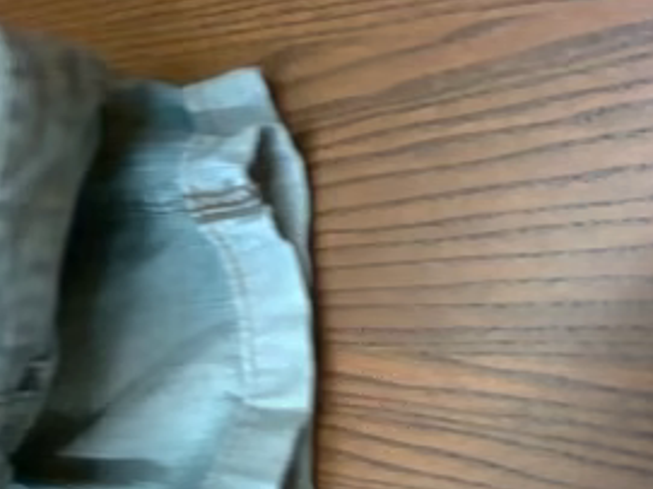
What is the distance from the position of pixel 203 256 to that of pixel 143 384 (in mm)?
61

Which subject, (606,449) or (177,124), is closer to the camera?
(606,449)

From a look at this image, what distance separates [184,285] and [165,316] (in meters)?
0.016

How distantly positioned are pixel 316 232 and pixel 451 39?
3.43 inches

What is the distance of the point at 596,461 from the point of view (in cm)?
27.3

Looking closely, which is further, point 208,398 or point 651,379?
point 208,398

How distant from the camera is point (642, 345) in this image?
0.876 ft

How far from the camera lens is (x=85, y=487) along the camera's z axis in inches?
12.76

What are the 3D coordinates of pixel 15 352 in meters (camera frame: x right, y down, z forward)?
(-0.101, 0.035, 0.244)

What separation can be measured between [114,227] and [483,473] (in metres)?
0.177

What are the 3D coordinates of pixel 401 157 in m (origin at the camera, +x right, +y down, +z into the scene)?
(0.027, -0.032, 0.300)

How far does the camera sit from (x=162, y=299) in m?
0.323

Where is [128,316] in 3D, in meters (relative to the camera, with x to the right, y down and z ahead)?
(-0.085, 0.031, 0.327)

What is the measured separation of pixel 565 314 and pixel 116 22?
22.9cm

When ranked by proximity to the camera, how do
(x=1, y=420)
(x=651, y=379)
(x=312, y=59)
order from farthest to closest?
(x=312, y=59) > (x=651, y=379) > (x=1, y=420)

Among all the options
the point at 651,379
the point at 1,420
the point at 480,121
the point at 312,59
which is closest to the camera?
the point at 1,420

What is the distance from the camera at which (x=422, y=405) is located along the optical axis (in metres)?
0.297

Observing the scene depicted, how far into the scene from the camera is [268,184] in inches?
12.17

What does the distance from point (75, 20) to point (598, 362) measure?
26.9cm

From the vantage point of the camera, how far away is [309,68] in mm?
314

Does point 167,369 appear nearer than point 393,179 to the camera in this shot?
No

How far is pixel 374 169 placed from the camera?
0.996 ft

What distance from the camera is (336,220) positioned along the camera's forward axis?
311 millimetres
